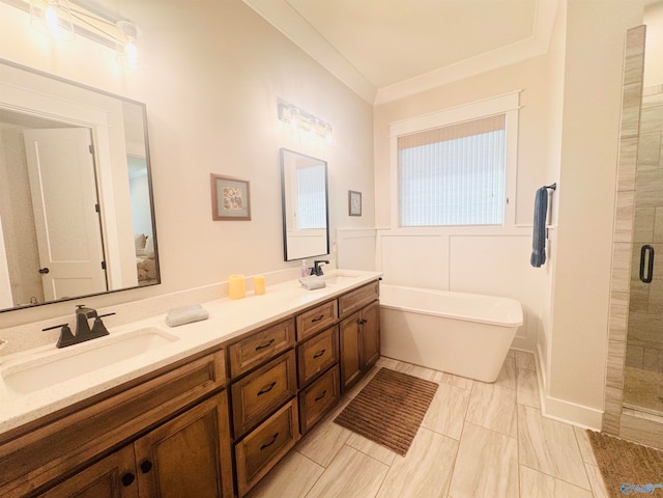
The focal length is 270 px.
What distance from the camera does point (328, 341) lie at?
5.71ft

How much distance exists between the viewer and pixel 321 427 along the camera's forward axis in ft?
5.79

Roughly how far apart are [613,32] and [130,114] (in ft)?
8.44

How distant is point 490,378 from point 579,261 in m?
1.12

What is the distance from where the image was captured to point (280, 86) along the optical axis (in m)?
2.08

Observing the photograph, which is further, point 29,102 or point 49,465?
point 29,102

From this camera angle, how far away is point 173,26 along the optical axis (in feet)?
4.72

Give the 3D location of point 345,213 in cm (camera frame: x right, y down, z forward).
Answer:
(15, -38, 291)

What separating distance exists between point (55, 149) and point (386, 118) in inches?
123

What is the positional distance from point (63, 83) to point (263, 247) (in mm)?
1256

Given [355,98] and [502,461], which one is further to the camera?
[355,98]

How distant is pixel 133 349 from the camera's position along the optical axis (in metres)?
1.19

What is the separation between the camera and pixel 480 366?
221 centimetres

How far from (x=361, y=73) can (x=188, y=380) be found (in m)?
3.10

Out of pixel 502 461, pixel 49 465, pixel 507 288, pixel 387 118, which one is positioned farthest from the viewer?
pixel 387 118

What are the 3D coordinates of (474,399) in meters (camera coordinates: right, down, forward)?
(1.06, 1.12, 2.00)

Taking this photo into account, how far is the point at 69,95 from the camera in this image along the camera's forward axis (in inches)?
43.9

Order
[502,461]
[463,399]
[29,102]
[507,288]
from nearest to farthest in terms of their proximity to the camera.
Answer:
[29,102], [502,461], [463,399], [507,288]

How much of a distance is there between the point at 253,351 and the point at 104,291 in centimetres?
72

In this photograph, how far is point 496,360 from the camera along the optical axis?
2.13 m

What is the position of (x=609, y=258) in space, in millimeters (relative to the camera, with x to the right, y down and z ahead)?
(1611, 57, 1569)

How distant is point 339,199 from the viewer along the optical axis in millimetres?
2820

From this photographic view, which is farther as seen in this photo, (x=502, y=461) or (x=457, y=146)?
(x=457, y=146)
